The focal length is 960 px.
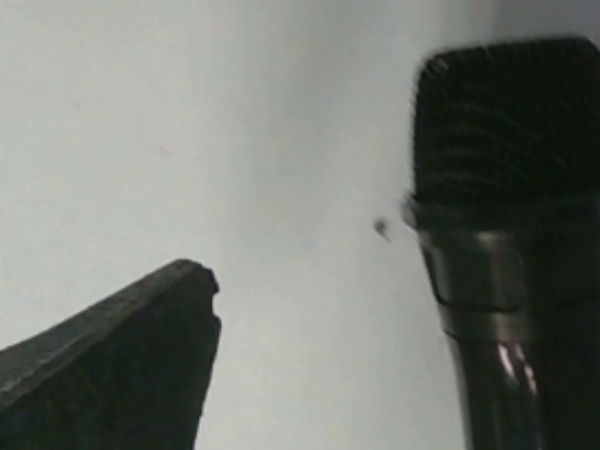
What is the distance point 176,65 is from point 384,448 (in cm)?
11.2

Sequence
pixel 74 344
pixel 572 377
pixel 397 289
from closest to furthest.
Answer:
pixel 74 344 → pixel 572 377 → pixel 397 289

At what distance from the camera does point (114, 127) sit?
26.4 centimetres

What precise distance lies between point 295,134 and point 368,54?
0.028 meters

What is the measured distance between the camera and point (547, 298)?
179 mm

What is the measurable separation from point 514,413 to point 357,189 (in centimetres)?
7.3

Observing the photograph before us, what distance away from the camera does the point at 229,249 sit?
0.257 meters

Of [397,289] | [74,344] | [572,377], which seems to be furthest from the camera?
[397,289]

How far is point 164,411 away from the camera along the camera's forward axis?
0.432 ft

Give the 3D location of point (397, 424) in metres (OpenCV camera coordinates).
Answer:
(0.026, 0.051, 0.248)

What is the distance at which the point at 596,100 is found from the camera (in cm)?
17.7

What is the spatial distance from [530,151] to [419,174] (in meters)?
0.027

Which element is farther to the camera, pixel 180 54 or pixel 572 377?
pixel 180 54

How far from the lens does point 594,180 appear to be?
0.574 ft

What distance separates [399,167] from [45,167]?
0.101 metres

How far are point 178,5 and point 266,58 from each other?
2.7 centimetres

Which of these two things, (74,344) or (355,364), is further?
(355,364)

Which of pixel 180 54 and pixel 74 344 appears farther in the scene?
pixel 180 54

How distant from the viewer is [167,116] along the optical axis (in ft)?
0.842

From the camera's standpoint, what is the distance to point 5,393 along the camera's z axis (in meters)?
0.098

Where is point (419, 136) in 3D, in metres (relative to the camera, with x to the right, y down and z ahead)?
(0.025, -0.018, 0.195)

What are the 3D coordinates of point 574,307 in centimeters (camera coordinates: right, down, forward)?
(5.3, 1.6, 18.0)

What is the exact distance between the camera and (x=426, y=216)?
189 millimetres
